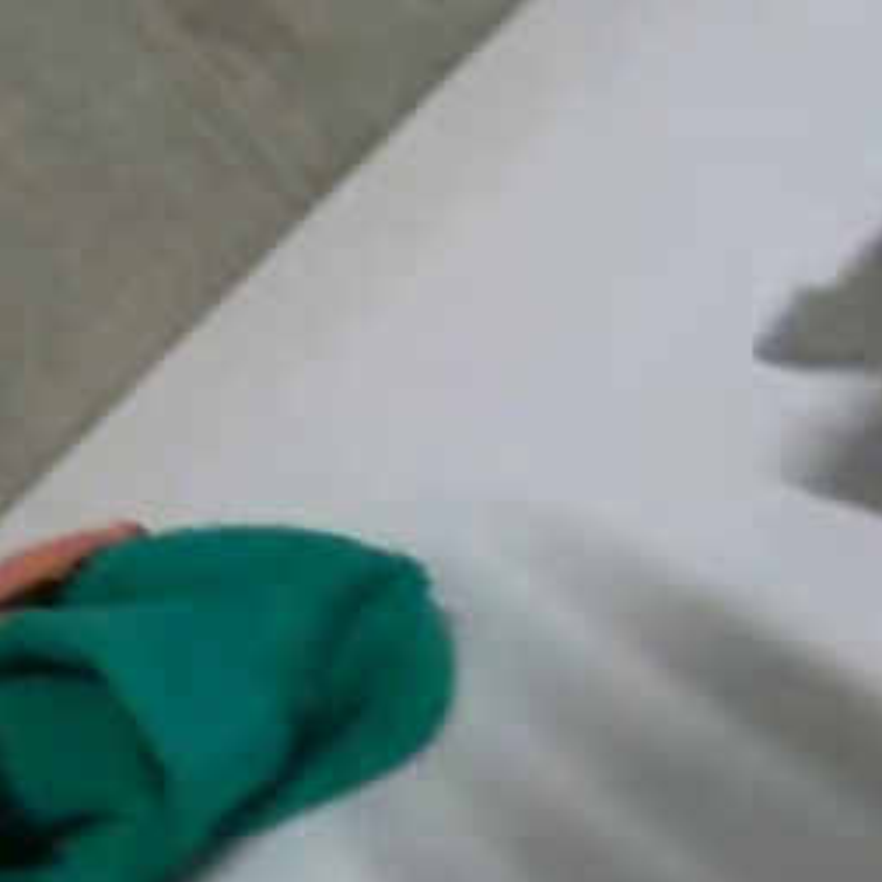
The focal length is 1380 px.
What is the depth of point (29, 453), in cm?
72.1
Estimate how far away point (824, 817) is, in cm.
24.0
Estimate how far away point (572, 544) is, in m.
0.345
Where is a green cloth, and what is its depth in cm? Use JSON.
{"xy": [215, 680], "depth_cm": 33.8}
